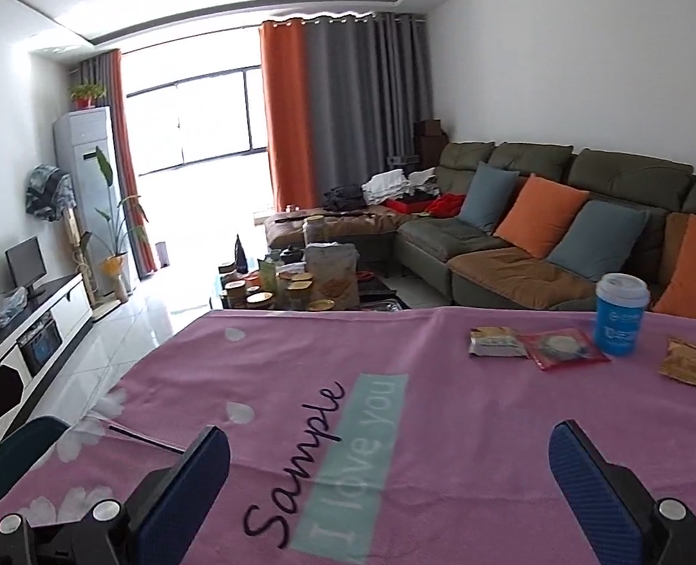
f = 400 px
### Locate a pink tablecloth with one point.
(x=449, y=402)

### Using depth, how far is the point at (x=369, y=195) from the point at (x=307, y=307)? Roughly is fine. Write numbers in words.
two hundred sixteen centimetres

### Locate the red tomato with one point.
not in frame

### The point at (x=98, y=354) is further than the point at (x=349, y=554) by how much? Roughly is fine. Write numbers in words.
one hundred ninety-nine centimetres

